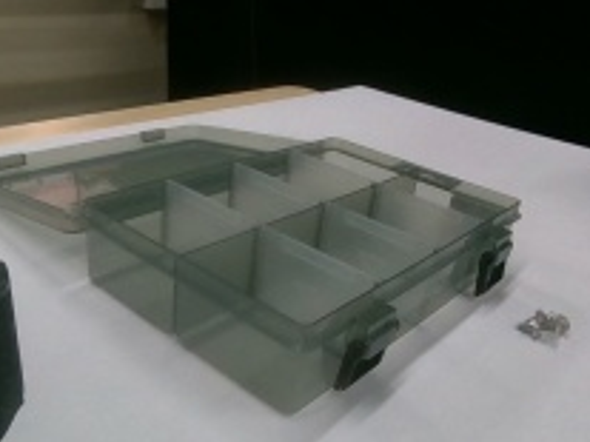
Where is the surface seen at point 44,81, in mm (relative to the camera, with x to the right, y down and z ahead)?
(-678, -377, 1634)

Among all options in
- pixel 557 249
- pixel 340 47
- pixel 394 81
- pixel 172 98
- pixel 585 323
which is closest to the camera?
pixel 585 323

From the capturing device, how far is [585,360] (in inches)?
11.13

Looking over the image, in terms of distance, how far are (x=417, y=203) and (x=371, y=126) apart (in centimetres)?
28.6

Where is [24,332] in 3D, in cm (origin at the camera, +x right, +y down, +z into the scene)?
(-11.0, 4.5, 24.3)

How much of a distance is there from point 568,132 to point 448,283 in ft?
2.336

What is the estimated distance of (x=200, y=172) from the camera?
32.0cm

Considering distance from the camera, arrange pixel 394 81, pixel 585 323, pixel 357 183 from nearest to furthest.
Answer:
pixel 585 323 → pixel 357 183 → pixel 394 81

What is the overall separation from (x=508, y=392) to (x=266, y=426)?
4.10 inches

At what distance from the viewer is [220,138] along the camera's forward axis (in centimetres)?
47.8

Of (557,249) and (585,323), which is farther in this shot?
(557,249)

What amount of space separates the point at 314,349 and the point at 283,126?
377 millimetres

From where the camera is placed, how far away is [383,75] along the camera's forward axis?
114.9 centimetres

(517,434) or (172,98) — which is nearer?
(517,434)

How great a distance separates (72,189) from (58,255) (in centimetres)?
7.8

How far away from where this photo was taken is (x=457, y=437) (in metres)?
0.224

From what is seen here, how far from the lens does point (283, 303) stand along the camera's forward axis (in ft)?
0.889

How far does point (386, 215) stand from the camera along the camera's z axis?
1.118 feet

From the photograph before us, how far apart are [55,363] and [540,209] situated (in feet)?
1.167

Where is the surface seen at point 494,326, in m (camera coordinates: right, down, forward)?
(0.094, 0.050, 0.298)

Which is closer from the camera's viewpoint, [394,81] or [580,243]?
[580,243]

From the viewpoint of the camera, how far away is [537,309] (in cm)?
32.0

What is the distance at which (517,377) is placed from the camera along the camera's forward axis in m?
0.264
